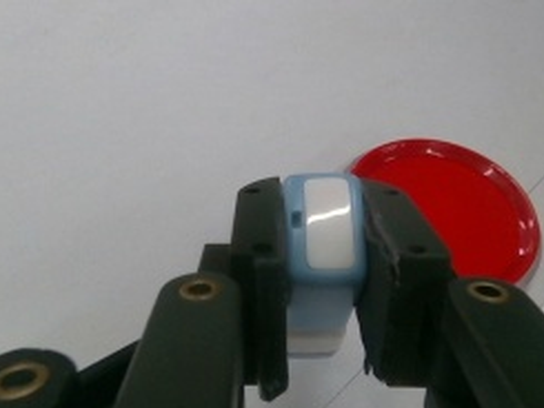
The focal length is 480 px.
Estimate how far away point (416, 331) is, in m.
0.089
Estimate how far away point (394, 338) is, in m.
0.090
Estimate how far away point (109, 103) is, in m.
0.223
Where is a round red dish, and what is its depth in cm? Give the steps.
Position in the image: (469, 196)
Opposite edges: (397, 142), (529, 268)
Apparent size = √((529 − 397)² + (268 − 142)²) = 182 px
Actual size ≈ 7.0 cm
Distance = focal length × actual size / apparent size = 480 × 7.0 / 182 = 18.5 cm
